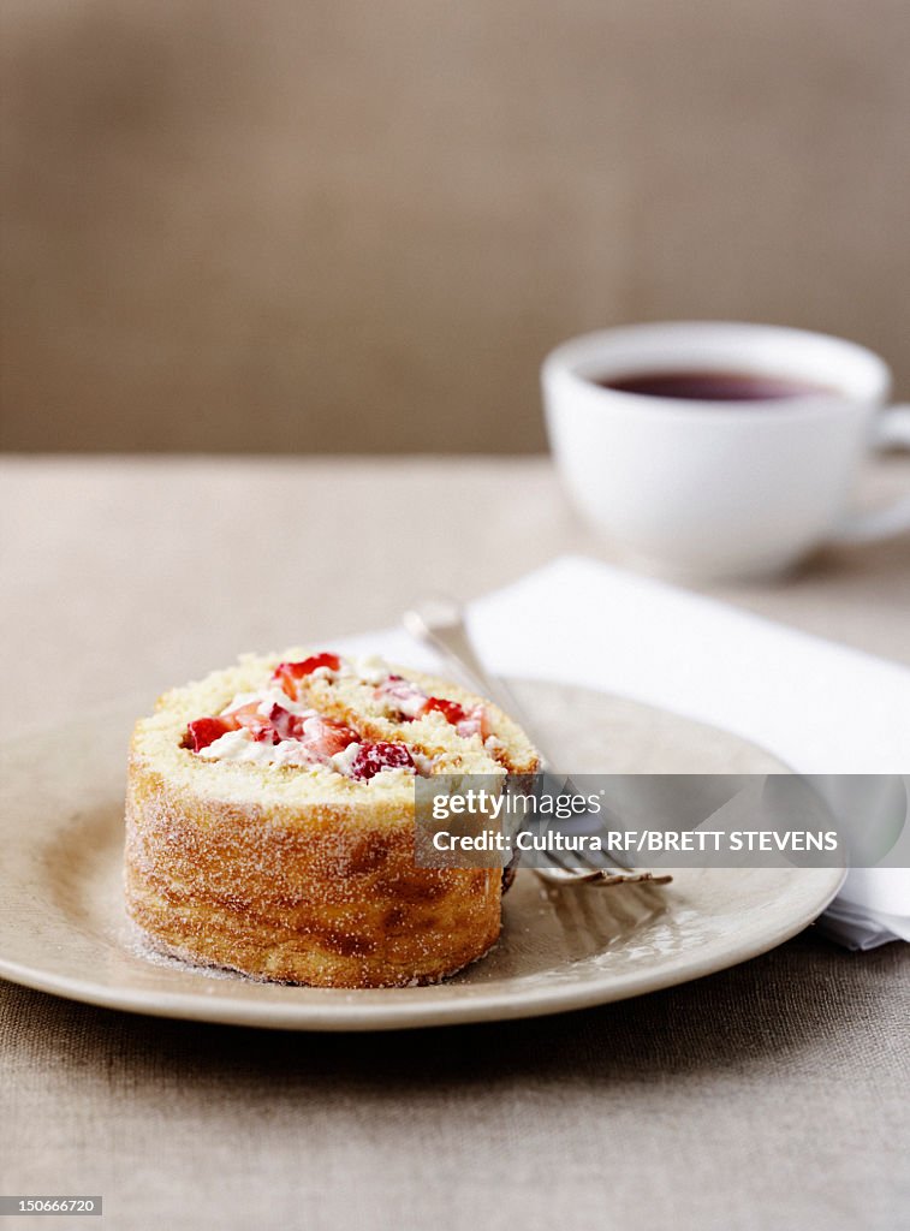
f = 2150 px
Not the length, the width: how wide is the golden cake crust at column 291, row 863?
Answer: 76 mm
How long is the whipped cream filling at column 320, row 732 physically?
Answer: 59 mm
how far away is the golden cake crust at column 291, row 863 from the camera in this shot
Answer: 413 mm
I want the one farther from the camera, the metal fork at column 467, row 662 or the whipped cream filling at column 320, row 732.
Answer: The metal fork
